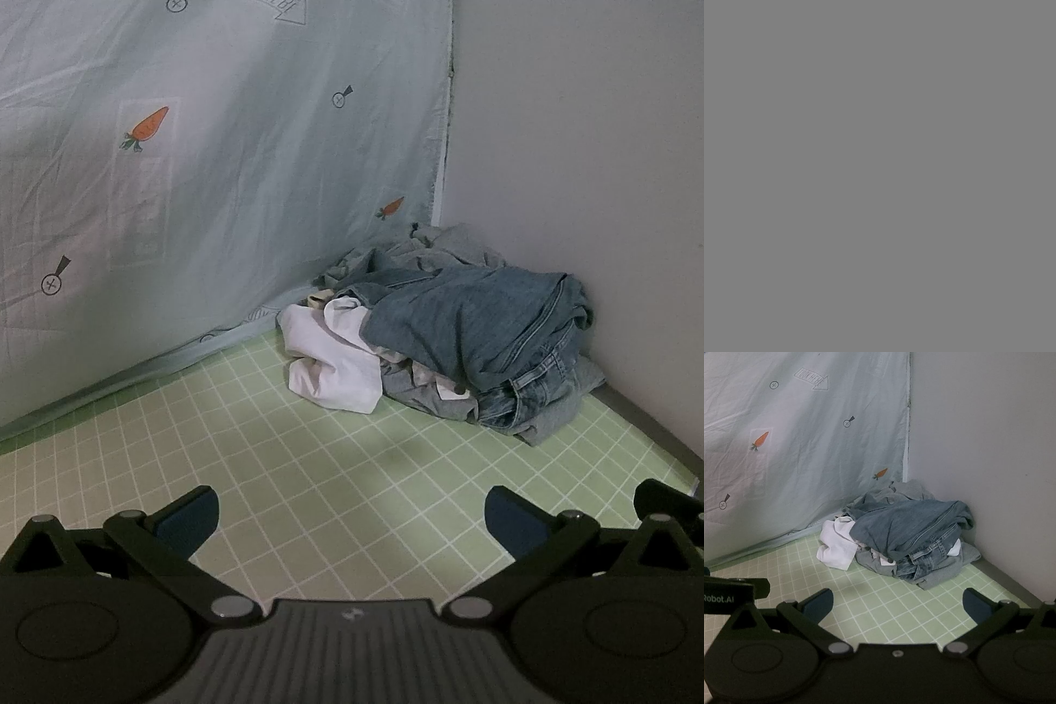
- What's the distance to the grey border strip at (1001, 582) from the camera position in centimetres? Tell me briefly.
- Maybe 45.4 centimeters.
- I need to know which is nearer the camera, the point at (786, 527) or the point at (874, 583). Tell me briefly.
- The point at (874, 583), I think.
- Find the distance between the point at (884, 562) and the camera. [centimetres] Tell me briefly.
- The point at (884, 562) sits about 53.2 centimeters away.
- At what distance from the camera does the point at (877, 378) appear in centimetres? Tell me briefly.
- 58.5 centimeters from the camera.
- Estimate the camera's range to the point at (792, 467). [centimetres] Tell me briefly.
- Roughly 57.2 centimeters from the viewpoint.
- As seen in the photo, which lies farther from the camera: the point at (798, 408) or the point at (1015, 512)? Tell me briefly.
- It's the point at (798, 408).
